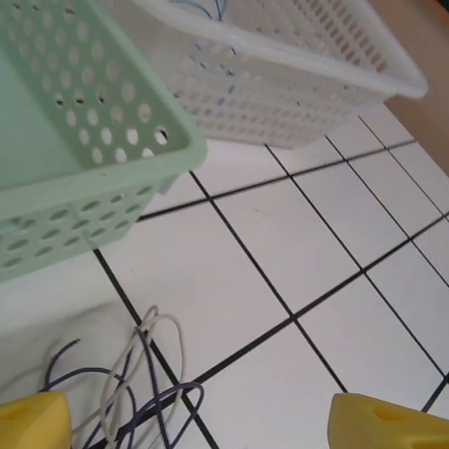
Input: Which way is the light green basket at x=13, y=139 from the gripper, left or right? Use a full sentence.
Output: Compared with the jaws, the light green basket at x=13, y=139 is off to the left.
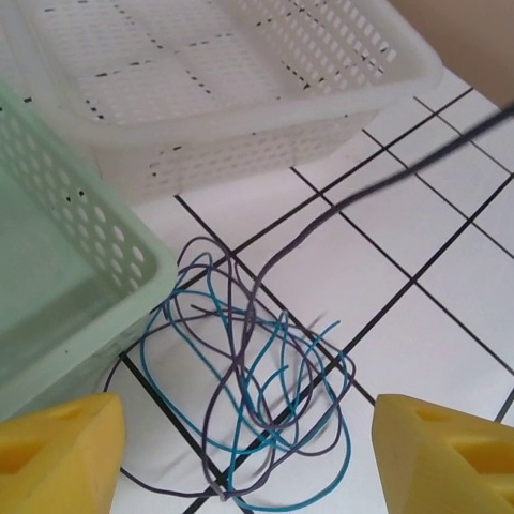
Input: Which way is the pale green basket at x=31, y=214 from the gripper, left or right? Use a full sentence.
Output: Compared with the jaws, the pale green basket at x=31, y=214 is off to the left.
